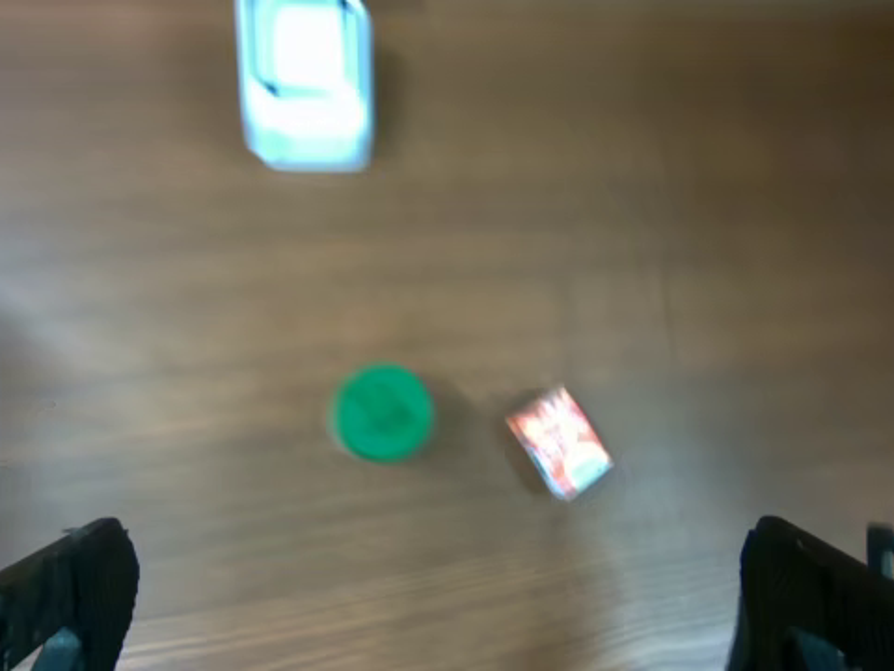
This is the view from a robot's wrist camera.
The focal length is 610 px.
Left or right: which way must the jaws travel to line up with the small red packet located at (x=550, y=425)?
I'm going with right.
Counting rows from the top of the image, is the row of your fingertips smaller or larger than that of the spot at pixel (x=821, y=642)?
The row number is smaller for the fingertips.
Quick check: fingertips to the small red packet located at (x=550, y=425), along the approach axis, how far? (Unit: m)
0.337 m forward.
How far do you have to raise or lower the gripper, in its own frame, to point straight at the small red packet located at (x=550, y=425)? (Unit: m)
Shift 0.208 m down.
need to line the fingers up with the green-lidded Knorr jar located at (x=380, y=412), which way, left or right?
Pretty sure it's left.
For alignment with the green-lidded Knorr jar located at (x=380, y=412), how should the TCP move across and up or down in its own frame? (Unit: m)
Go 0.045 m left and 0.155 m down.
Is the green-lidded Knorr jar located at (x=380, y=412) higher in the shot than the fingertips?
Yes.
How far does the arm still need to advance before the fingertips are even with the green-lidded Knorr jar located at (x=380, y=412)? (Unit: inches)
Approximately 10.8 in.
